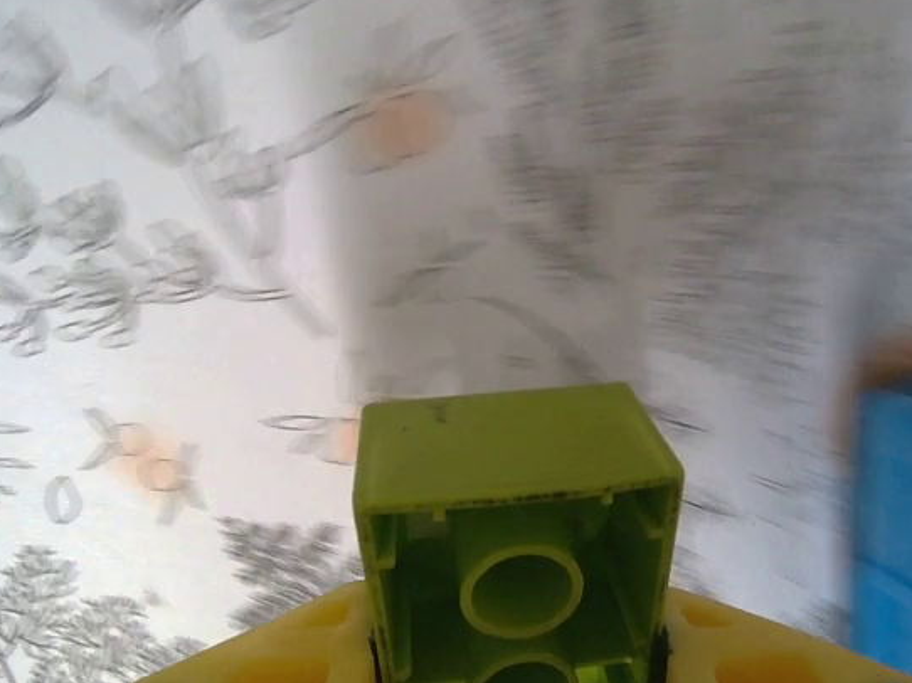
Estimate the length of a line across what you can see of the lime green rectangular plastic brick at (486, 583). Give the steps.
Physical size ≈ 3.2 cm
Edges: (369, 583), (665, 583)
Size in the image = 665 − 369 = 296 px
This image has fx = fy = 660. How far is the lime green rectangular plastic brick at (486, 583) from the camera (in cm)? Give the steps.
Depth = focal length × physical size / size in the image = 660 × 3.2 / 296 = 7.1 cm
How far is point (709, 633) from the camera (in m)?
0.074
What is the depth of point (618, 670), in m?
0.081
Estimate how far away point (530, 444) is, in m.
0.072
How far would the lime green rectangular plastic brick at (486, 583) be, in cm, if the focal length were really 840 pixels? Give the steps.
Depth = focal length × physical size / size in the image = 840 × 3.2 / 296 = 9.1 cm
